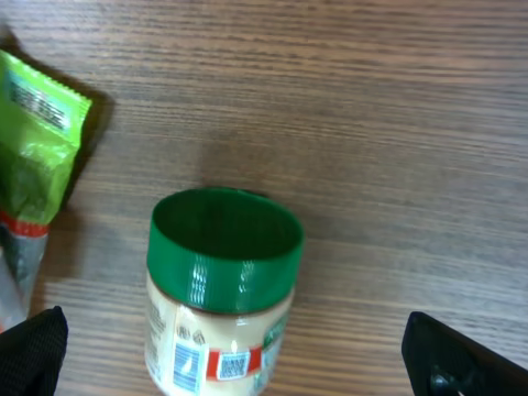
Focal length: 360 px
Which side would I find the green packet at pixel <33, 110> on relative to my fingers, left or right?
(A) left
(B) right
A

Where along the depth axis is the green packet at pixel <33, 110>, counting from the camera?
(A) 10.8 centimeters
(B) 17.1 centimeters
B

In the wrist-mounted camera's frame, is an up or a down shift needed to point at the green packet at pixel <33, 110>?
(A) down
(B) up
B

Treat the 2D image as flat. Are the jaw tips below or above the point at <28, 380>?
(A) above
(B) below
A

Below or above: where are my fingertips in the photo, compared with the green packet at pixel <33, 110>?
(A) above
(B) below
B

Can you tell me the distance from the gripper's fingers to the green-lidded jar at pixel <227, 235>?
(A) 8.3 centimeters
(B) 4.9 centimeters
B

